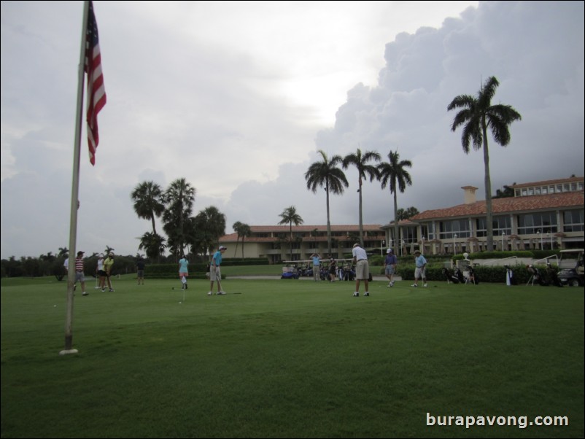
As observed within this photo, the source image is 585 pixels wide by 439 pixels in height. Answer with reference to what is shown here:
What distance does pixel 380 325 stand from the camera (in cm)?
767

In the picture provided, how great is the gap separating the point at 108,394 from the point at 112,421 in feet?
1.74

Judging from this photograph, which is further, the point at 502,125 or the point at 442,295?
the point at 502,125

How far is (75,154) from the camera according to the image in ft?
19.4

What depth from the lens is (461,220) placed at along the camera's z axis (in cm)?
5538

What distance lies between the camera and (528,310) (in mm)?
9883

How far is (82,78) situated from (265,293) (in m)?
11.4

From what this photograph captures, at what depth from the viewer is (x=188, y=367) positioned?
5.07m

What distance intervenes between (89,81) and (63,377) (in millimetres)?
4245

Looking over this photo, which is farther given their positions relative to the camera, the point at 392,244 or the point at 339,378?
the point at 392,244

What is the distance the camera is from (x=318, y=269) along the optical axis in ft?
103

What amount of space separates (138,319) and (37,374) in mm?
3542

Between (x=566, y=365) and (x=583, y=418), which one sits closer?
(x=583, y=418)

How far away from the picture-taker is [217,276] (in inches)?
621

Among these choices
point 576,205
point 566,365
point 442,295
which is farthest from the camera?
point 442,295

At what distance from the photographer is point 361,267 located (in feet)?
47.8

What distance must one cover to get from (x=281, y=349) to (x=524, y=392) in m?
3.06

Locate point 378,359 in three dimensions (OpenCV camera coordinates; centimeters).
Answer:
(115, 186, 555)

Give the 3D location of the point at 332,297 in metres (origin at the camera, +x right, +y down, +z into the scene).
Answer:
(1.28, 2.52, 13.39)

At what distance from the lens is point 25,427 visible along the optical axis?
3.71 metres

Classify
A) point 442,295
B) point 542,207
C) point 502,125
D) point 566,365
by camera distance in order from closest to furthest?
point 566,365
point 442,295
point 542,207
point 502,125

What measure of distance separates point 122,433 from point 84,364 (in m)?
1.75

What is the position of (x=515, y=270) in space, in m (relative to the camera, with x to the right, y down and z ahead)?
(10.87, 2.51, 20.34)
